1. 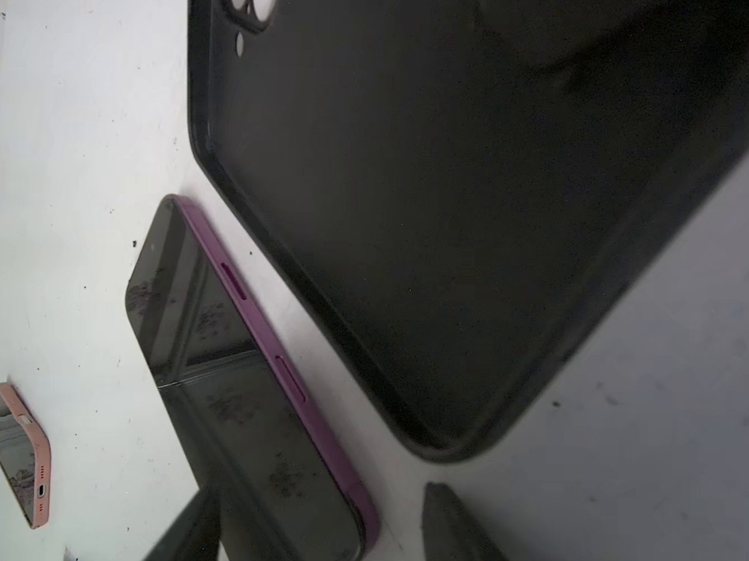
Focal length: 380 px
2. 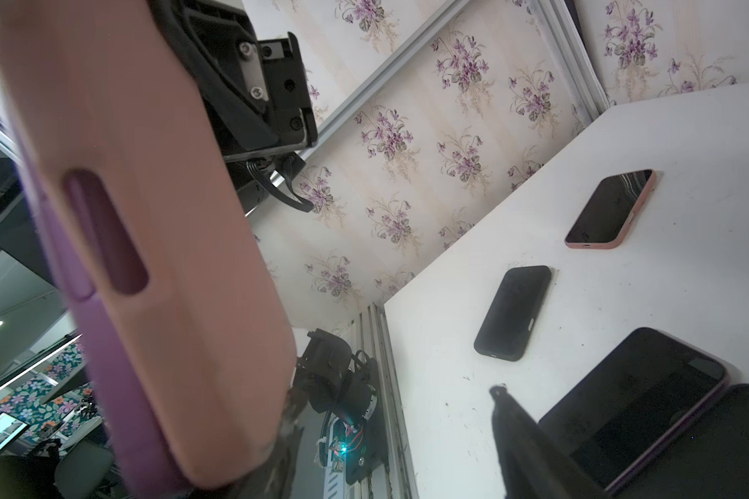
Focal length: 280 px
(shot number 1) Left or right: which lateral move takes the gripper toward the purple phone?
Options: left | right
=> left
